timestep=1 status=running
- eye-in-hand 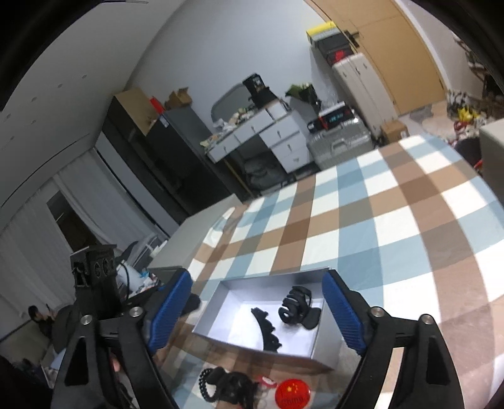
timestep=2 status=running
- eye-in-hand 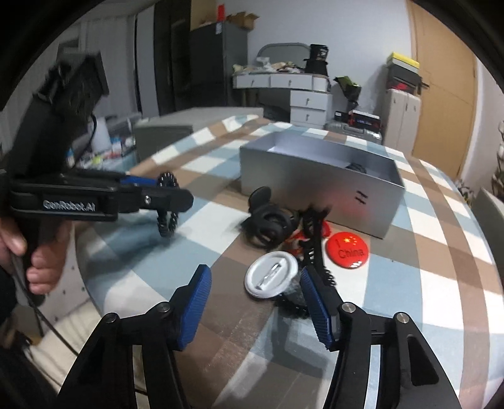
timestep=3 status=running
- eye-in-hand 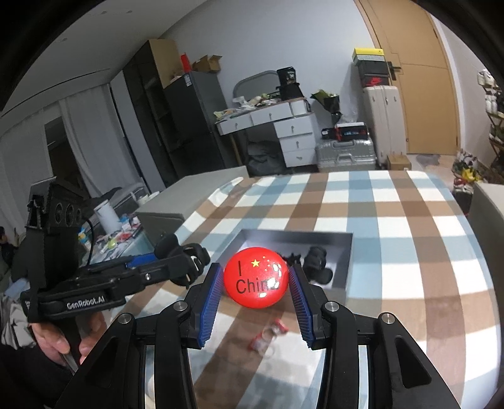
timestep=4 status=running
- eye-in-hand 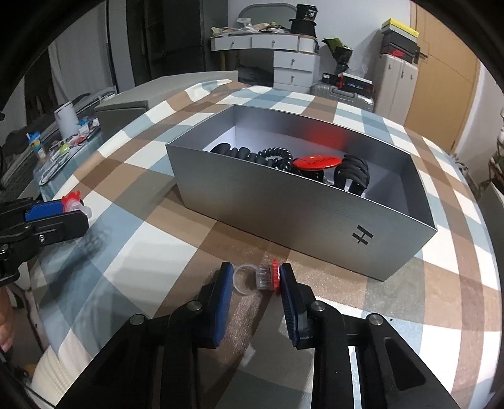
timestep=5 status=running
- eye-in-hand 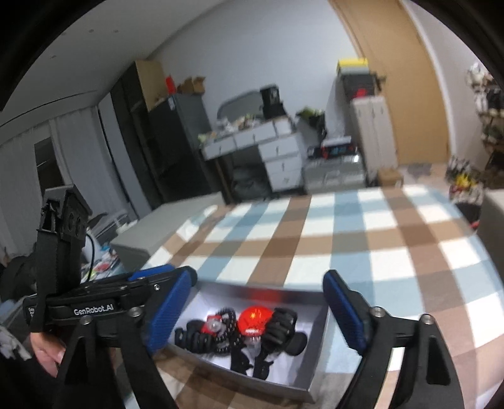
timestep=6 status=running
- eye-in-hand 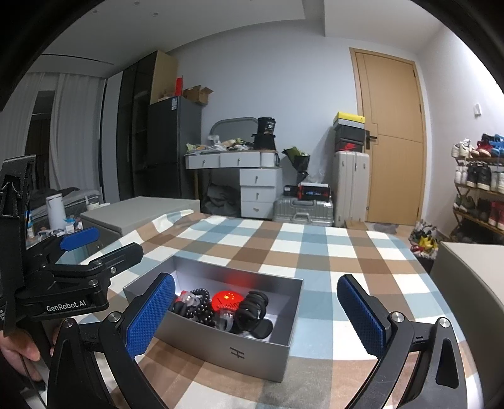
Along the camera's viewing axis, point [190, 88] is 193.7 centimeters out.
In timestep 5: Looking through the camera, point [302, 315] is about 19.0 centimeters away.
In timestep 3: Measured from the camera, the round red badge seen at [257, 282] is 11.7 centimeters away.
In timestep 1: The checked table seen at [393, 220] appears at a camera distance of 23.8 centimeters.
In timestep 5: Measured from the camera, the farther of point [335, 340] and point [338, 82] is point [338, 82].
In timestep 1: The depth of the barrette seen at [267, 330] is 22.5 centimeters.
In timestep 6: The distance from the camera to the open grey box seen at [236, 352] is 13.3 centimeters.
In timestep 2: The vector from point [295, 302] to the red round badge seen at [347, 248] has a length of 7.2 centimeters.
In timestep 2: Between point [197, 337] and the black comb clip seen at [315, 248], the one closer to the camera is point [197, 337].
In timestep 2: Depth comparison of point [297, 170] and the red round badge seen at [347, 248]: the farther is point [297, 170].
